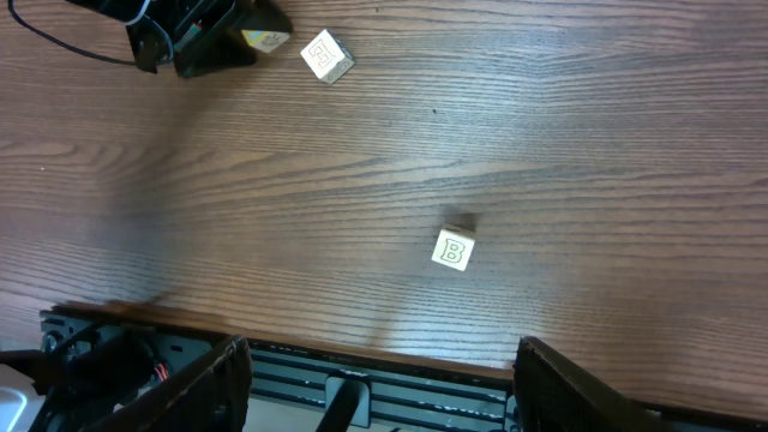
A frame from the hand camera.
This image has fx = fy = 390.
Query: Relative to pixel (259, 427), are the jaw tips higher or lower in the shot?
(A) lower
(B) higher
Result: (B) higher
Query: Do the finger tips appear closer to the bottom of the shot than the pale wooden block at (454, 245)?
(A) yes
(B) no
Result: (A) yes
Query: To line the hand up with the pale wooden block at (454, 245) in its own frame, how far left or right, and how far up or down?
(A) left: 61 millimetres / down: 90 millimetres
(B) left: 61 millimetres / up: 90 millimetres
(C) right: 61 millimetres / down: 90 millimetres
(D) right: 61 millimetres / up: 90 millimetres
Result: (C) right: 61 millimetres / down: 90 millimetres
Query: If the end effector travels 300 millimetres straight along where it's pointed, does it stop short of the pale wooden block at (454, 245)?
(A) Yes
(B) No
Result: (B) No
